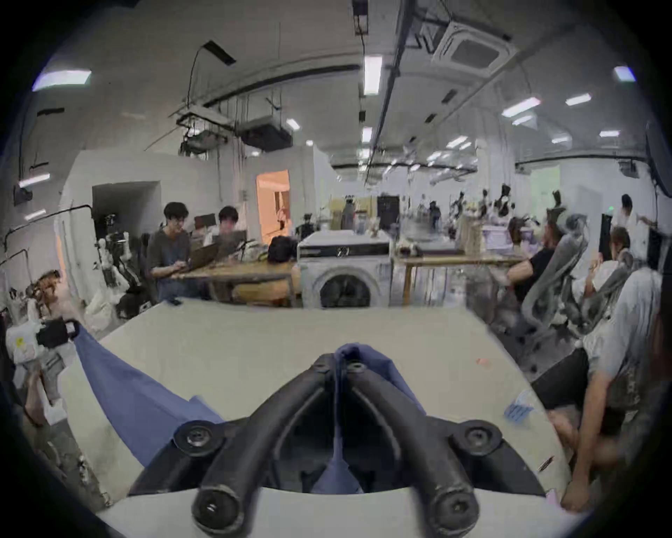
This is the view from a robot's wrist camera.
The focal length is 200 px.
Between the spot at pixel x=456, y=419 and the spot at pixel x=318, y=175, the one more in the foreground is the spot at pixel x=456, y=419.
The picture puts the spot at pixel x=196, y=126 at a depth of 3.46 m.
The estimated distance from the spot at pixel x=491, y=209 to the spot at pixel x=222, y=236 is 5.04 m.
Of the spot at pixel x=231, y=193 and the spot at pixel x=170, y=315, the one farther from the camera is the spot at pixel x=231, y=193.
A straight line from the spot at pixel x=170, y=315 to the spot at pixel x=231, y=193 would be 5.43 m long.
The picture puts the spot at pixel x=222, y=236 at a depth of 1.45 m.
